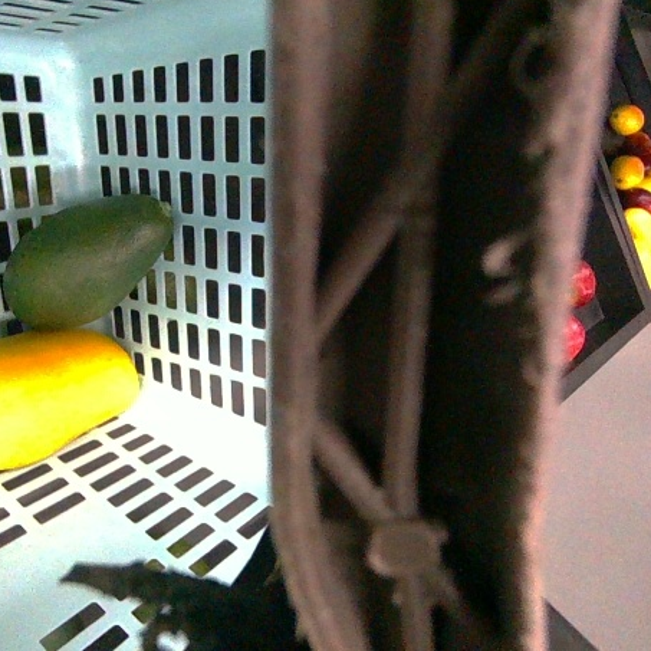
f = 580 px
**How wide is the avocado, for grasping purposes in cm? Answer in a sentence.**
I'd put it at 5.3cm.

**Quick check: how far is the avocado located at (86, 259) from the mango located at (22, 397) in cm? Tell me briefly.**
About 7.0cm apart.

**What's the range from the camera to the avocado in cm? Answer in a sentence.**
The depth is 27.0cm.

**Longest side of the avocado — how long in cm? Tell me briefly.**
Around 8.8cm long.

